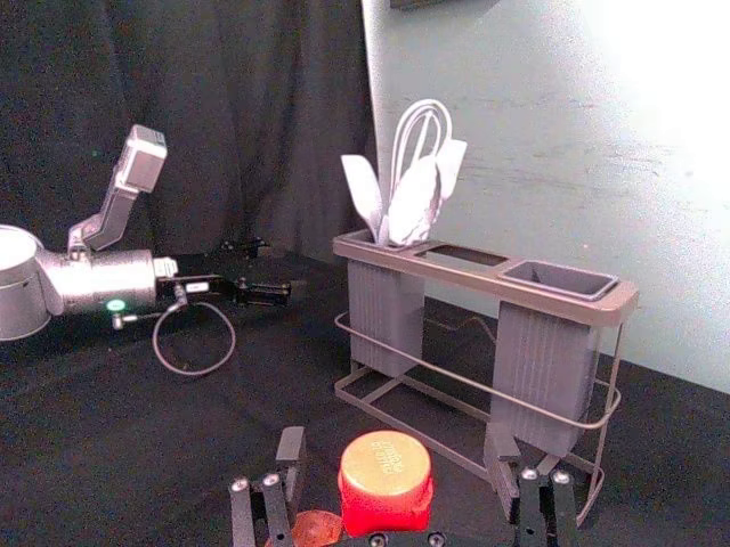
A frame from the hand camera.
1. Estimate how far from the lens the spot at column 240, row 166 is. Use centimetres. Digits only.
93.5
2. Estimate how far from the lens the spot at column 453, row 271 is. Use centimetres. Digits only.
31.7
3. Estimate how far from the lens the spot at column 41, row 339 is. Use centimetres. Digits only.
57.2
4. Estimate how far from the lens the spot at column 388, row 100 is. Use centimetres. Digits only.
102.6
5. Estimate how far from the lens the spot at column 75, row 452 is. Use centimetres. Digits only.
38.5
6. Estimate how far from the lens the spot at column 478, row 342 is. Use centimetres. Digits only.
55.7
7. Estimate the distance that separates the spot at column 240, row 166 and the spot at column 388, row 100. Use centimetres. Digits only.
37.0
